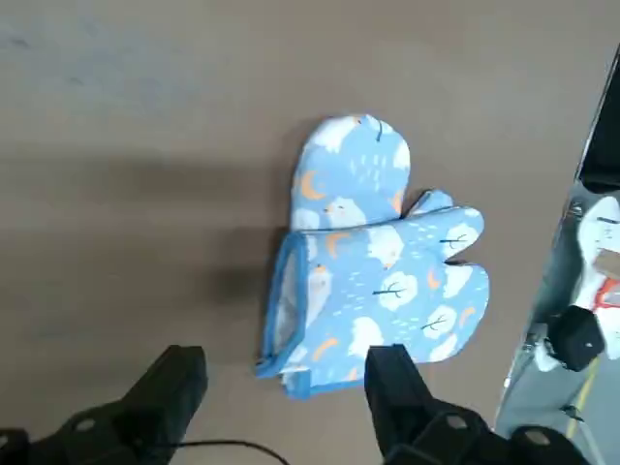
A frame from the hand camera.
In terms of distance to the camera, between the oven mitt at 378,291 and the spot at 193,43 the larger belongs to the oven mitt at 378,291.
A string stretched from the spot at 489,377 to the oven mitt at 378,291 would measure 12 inches.
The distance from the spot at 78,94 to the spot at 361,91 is 8 inches.
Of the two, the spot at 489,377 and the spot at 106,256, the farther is the spot at 489,377.
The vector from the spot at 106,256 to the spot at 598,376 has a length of 114 inches.
